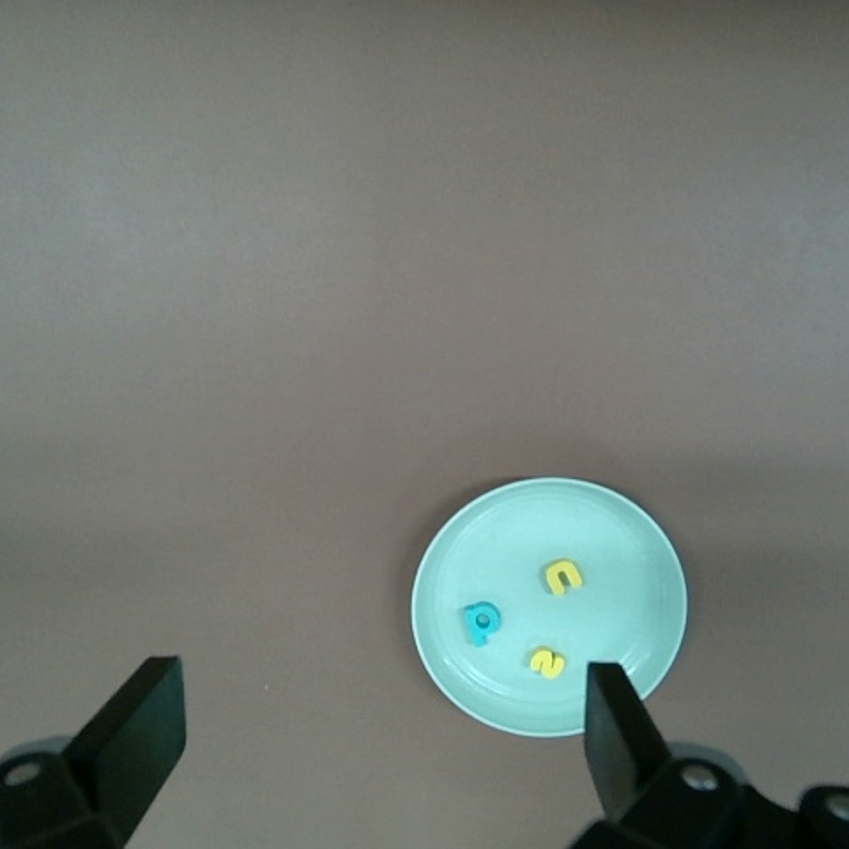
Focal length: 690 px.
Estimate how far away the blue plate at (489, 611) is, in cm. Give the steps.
True span ≈ 19.8 cm
Edges: (427, 670), (668, 539)
Apparent span = √((668 − 427)² + (670 − 539)²) = 274 px
Distance = focal length × true span / apparent span = 690 × 19.8 / 274 = 49.9 cm
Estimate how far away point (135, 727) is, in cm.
12.5
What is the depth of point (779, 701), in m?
0.525
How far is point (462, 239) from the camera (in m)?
0.475
